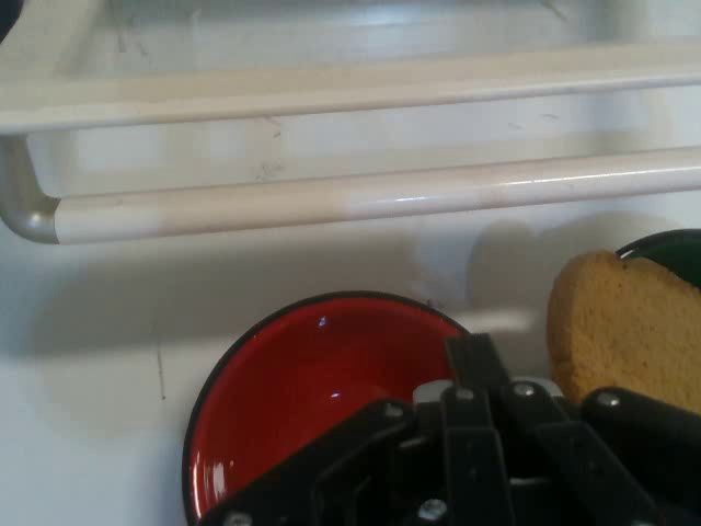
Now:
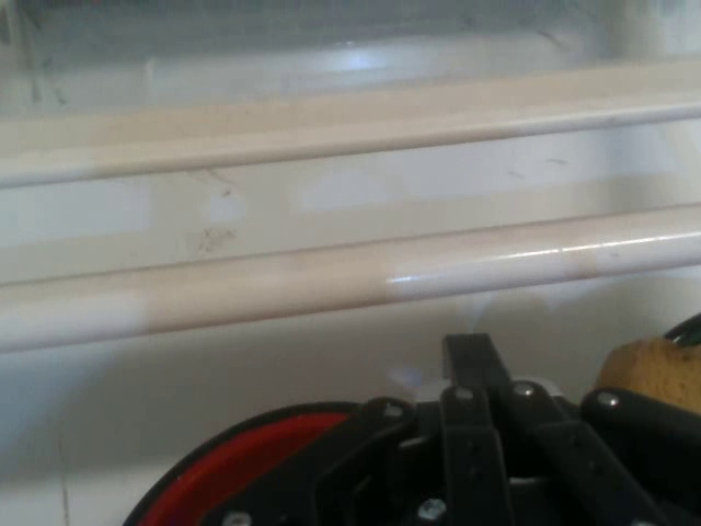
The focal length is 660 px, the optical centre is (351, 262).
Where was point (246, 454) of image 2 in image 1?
[300, 323]
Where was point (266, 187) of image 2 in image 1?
[309, 130]
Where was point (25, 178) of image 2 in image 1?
[172, 117]
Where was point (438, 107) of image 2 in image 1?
[448, 77]
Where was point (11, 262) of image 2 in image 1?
[109, 183]
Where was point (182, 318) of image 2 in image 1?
[266, 218]
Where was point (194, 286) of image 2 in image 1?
[274, 197]
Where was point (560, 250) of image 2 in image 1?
[531, 181]
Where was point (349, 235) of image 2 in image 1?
[376, 171]
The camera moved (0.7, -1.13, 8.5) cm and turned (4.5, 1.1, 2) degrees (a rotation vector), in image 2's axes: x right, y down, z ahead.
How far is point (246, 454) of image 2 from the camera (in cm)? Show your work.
Same point in image 1: (300, 323)
Lens distortion: small
Corrected for the turn = (300, 323) rotated by (-4.5, -1.1, -2) degrees = (290, 378)
Parallax in y = 378 - 454 = -76 px
Pixels from centre = 378 - 262 = 116 px
Depth = (focal length · move down - pixels from centre · move ahead) / parallax = (660 · (-1.13) - 116 · 8.5) / (-76) = (-745.8 - 986) / (-76) = -1731.8 / (-76) = 22.8 cm
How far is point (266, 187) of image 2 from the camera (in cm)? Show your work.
Same point in image 1: (309, 130)
Lens distortion: small
Corrected for the turn = (309, 130) rotated by (-4.5, -1.1, -2) degrees = (293, 185)
Parallax in x = 293 - 266 = 27 px
Pixels from centre = 293 - 351 = -58 px
Depth = (focal length · move right - pixels from centre · move ahead) / parallax = (660 · 0.7 - (-58) · 8.5) / 27 = (462 - (-493)) / 27 = 955 / 27 = 35.4 cm
